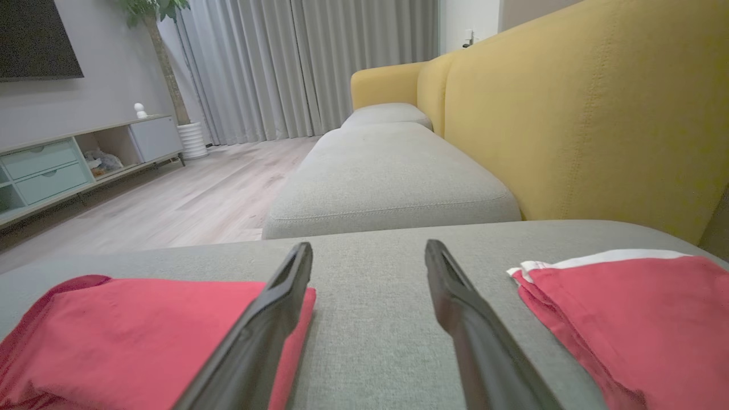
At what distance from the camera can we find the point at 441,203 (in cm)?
56.9

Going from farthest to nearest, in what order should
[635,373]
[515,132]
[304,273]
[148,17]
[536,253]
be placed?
[148,17], [515,132], [536,253], [635,373], [304,273]

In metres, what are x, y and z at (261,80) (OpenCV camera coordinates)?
(-1.250, -1.786, 3.359)

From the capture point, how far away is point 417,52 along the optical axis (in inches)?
124.60

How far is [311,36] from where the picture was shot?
313.3 centimetres

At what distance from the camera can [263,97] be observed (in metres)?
3.438

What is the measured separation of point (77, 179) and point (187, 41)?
2368mm

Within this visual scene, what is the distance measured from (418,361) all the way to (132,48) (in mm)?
3758

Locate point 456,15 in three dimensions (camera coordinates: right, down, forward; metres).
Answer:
(0.749, -1.739, 2.251)

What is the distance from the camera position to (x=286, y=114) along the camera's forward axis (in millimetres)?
3524

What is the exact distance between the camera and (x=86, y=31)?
2.137 m

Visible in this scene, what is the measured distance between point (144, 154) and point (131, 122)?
257 mm

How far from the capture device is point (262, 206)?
1.572 meters

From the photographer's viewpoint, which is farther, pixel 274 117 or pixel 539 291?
pixel 274 117

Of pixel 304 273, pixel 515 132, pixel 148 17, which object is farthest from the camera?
pixel 148 17

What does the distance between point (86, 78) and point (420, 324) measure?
3.269 metres

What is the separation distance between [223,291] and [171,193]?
2180mm

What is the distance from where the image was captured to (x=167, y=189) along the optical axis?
2.100m

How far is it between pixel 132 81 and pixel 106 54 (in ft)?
0.921

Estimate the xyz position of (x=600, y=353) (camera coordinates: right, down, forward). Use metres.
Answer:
(0.142, 0.077, 0.164)

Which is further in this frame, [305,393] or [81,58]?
[81,58]

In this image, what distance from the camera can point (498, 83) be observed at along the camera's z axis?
0.725 m

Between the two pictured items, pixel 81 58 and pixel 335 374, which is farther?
pixel 81 58
